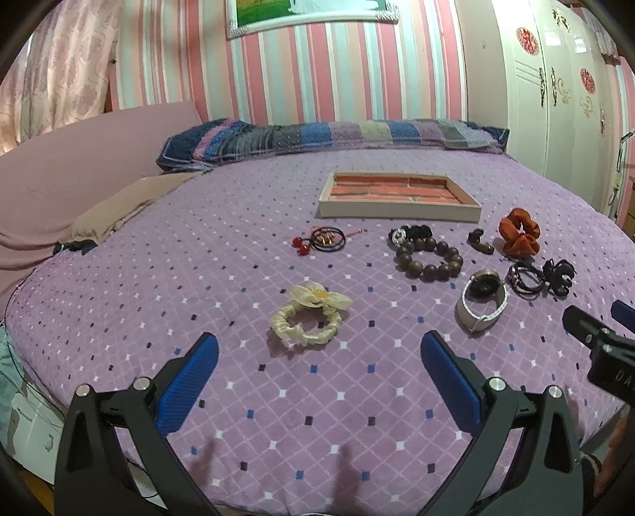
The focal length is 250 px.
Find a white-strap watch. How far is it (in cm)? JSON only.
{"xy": [486, 283], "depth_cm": 23.4}
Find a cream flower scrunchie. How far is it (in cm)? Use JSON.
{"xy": [309, 296], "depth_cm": 23.5}
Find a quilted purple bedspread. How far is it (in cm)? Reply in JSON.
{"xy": [347, 427], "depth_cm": 16.3}
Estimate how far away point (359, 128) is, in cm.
115.8
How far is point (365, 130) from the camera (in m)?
1.150
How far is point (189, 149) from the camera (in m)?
1.269
